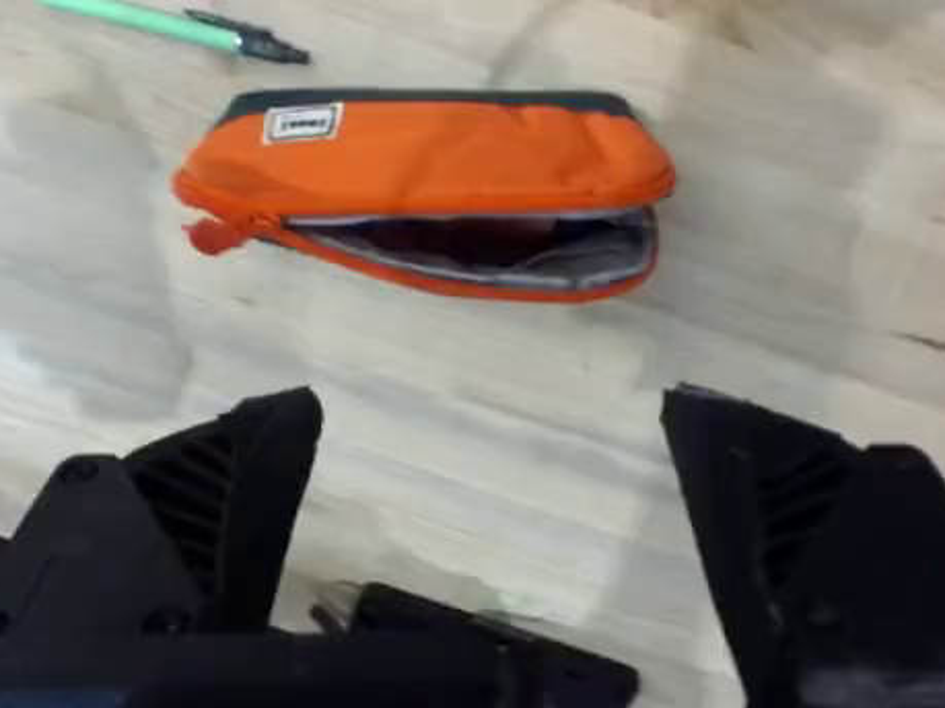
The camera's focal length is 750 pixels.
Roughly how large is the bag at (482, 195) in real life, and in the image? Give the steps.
Real size ≈ 22.2 cm
Endpoints: (173, 192), (663, 197)
Size in pixels = √((663 - 173)² + (197 - 192)²) = 490 px
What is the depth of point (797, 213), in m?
0.384
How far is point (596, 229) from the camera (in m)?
0.362
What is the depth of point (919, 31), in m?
0.346
